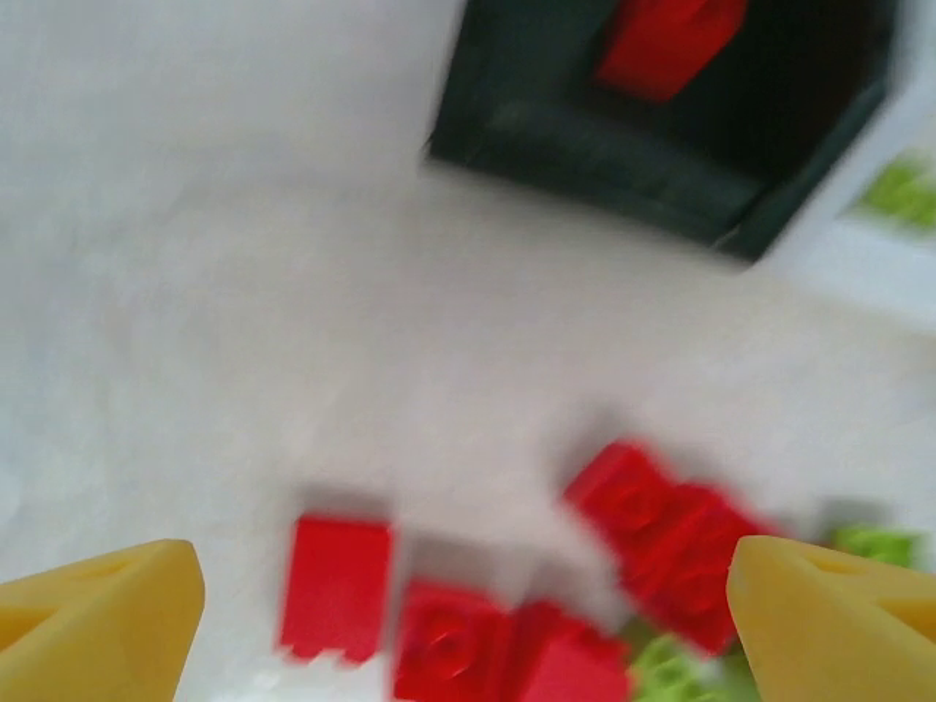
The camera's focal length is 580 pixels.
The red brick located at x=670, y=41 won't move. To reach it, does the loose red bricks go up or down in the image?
up

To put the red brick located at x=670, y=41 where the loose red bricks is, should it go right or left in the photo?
left

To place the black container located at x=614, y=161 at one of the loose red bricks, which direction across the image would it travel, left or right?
left

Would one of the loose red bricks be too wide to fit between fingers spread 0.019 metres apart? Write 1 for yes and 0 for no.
1

